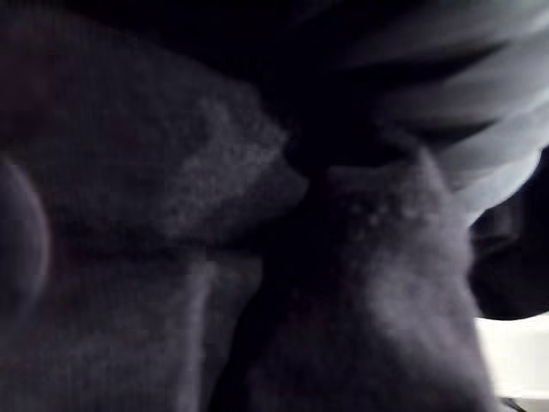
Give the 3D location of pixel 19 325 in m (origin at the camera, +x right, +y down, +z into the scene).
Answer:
(-0.073, 0.031, 0.071)

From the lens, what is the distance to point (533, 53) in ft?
0.16

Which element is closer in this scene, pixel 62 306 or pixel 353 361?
pixel 353 361

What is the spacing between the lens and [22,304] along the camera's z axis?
0.07m

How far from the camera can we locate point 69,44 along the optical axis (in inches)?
2.61

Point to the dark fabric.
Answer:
[257,258]

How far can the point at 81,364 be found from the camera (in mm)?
75

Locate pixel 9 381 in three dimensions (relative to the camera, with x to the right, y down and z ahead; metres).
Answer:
(-0.075, 0.047, 0.069)

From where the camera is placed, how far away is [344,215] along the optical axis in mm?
61

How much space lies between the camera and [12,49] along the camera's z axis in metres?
0.06

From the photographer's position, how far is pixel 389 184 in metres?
0.06

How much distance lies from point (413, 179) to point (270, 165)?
34 mm

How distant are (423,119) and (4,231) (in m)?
0.12

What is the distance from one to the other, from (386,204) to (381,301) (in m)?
0.02

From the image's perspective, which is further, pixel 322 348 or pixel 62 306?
pixel 62 306

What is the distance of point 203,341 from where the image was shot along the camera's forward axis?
56 millimetres
